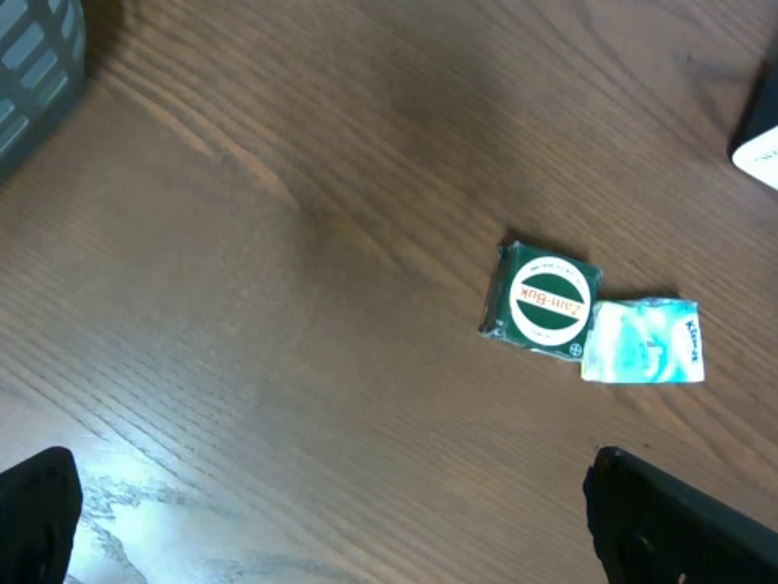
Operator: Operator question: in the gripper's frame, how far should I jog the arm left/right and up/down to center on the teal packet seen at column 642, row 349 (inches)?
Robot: 7.9 inches right, 4.2 inches down
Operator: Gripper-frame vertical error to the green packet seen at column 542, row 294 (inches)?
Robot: 2.9 inches down
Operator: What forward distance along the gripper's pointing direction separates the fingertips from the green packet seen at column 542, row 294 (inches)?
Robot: approximately 8.9 inches
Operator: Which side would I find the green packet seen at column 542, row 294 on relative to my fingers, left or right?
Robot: right
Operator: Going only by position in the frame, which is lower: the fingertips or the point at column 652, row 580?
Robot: the point at column 652, row 580
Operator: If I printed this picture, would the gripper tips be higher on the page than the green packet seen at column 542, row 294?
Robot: no
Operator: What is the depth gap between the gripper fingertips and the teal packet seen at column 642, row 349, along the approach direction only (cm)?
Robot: approximately 21.2 centimeters
